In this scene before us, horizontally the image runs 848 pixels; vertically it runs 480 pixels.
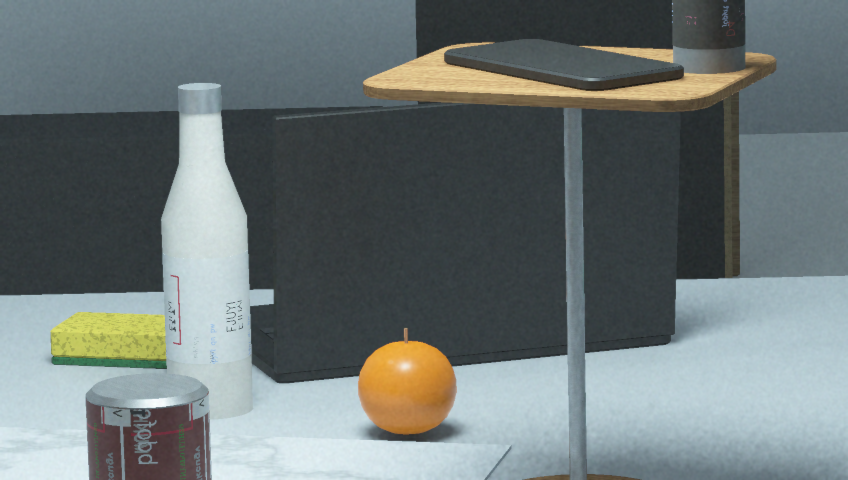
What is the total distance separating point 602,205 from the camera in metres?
2.787

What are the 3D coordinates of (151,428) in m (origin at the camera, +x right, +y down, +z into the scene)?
(-0.161, 0.112, 2.245)

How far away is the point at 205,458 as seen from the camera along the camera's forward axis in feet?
7.455

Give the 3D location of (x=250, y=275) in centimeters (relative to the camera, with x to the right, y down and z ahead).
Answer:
(-20.4, 4.2, 445.3)

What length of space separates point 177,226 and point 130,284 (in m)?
1.838

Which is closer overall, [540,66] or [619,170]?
[540,66]

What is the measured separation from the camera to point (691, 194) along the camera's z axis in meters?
4.163

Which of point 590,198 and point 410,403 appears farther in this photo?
point 590,198

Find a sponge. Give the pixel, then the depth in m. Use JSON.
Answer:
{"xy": [110, 340], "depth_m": 2.805}

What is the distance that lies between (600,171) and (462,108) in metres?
0.121

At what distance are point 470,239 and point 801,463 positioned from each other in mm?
370

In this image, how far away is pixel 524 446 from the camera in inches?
100.70

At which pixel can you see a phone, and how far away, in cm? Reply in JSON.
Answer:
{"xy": [564, 64], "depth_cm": 230.6}

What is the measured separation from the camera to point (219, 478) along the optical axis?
8.156 ft

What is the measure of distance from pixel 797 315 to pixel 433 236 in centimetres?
33.6

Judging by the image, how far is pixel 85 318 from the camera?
9.342ft

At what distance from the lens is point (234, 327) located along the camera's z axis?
2.643m

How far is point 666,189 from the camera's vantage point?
9.187ft

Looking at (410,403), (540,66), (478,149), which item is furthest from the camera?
(478,149)
